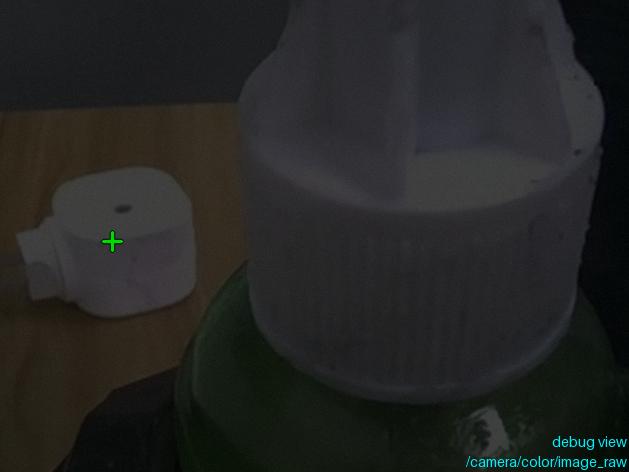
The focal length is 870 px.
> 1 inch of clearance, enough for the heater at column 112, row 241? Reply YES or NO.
NO
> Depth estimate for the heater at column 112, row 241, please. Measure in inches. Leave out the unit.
14.0
